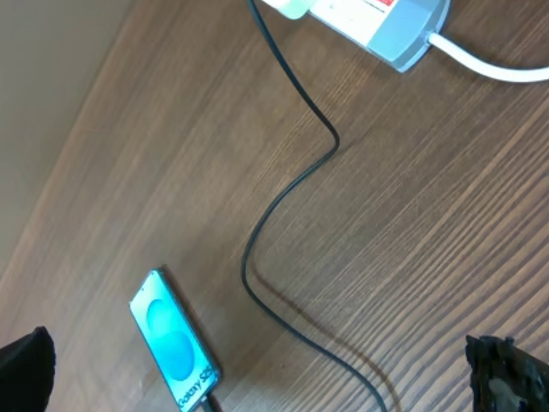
fingertip-to-phone distance (millimetres): 376
